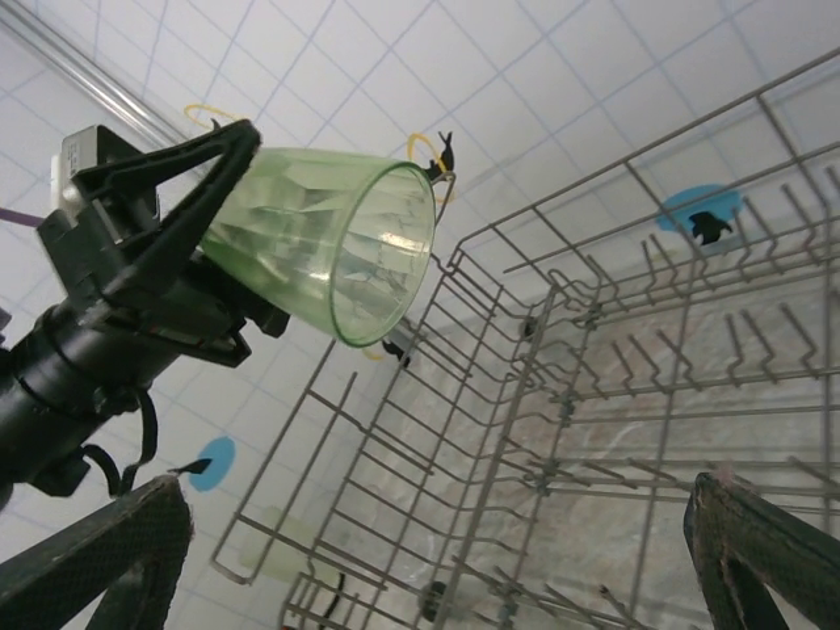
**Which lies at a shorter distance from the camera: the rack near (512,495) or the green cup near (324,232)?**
Closer: the green cup

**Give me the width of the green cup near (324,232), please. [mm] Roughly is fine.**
90 millimetres, roughly.

